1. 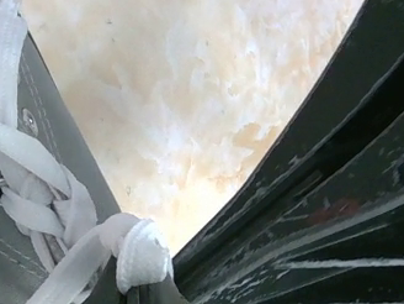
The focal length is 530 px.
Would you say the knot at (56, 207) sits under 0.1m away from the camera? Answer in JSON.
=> {"value": false}
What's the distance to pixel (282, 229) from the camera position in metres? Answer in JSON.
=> {"value_m": 0.135}
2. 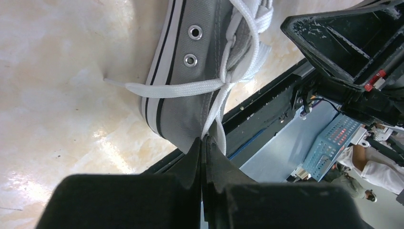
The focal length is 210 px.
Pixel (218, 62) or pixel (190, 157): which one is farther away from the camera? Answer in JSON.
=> {"value": "pixel (218, 62)"}
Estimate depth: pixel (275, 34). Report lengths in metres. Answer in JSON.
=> {"value_m": 0.262}
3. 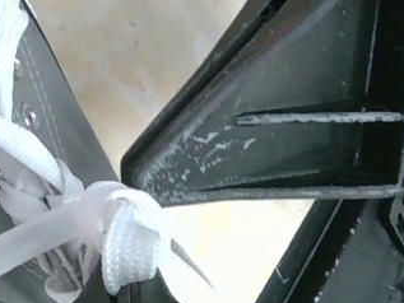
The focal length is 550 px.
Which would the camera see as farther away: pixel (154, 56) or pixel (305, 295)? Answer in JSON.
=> {"value": "pixel (305, 295)"}
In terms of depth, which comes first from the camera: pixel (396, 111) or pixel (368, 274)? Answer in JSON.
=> {"value": "pixel (396, 111)"}
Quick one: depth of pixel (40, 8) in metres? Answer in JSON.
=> {"value_m": 0.217}
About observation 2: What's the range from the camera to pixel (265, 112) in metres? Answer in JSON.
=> {"value_m": 0.356}
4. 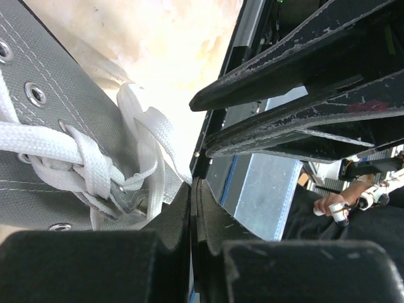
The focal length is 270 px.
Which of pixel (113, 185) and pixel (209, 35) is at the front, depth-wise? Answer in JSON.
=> {"value": "pixel (113, 185)"}
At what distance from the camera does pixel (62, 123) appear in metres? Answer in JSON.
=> {"value_m": 0.100}
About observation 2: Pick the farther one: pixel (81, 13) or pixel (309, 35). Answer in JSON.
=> {"value": "pixel (309, 35)"}
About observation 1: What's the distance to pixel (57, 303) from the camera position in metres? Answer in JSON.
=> {"value_m": 0.124}
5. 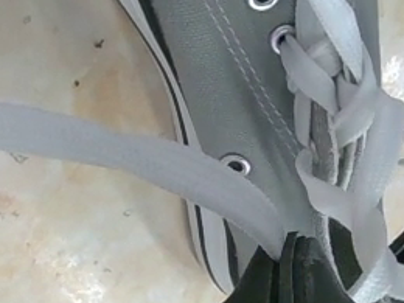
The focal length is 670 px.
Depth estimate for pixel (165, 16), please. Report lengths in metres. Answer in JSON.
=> {"value_m": 0.166}
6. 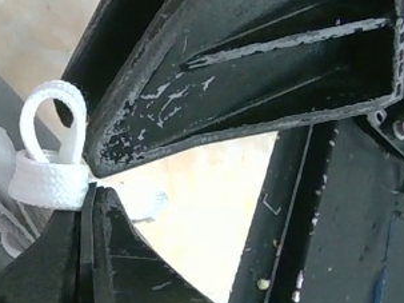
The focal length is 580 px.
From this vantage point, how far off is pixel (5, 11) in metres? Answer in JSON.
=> {"value_m": 0.236}
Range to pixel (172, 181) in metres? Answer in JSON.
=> {"value_m": 0.281}
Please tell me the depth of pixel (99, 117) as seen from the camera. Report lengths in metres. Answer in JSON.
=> {"value_m": 0.140}
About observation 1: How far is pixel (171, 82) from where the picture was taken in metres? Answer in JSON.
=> {"value_m": 0.281}
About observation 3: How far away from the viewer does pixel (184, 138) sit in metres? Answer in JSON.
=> {"value_m": 0.154}
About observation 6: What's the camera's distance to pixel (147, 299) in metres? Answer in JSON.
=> {"value_m": 0.082}
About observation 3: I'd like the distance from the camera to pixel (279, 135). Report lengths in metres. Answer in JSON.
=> {"value_m": 0.167}
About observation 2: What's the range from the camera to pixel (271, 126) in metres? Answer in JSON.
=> {"value_m": 0.399}
